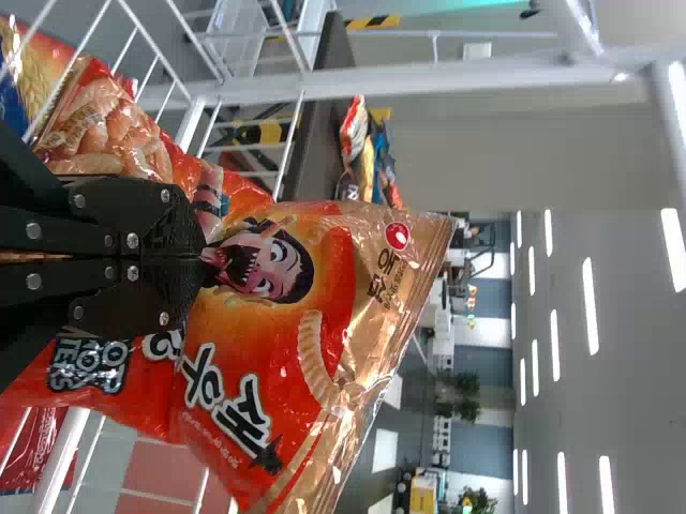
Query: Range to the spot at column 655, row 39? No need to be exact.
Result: 160 centimeters.
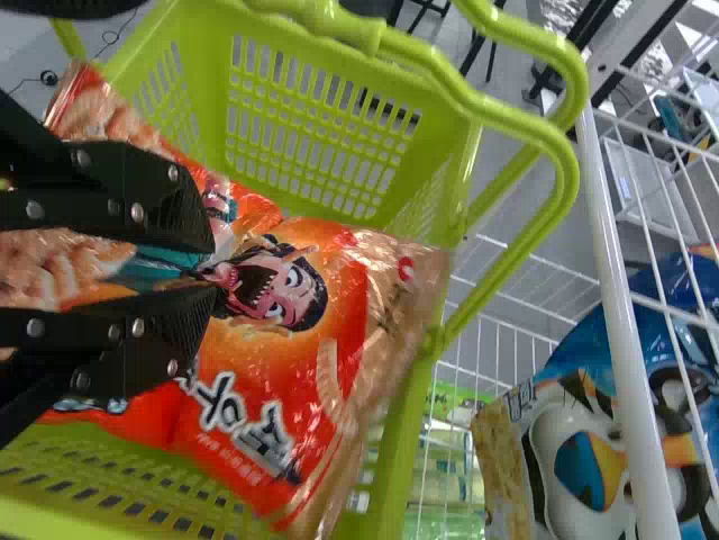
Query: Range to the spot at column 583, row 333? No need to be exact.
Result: 40 centimeters.
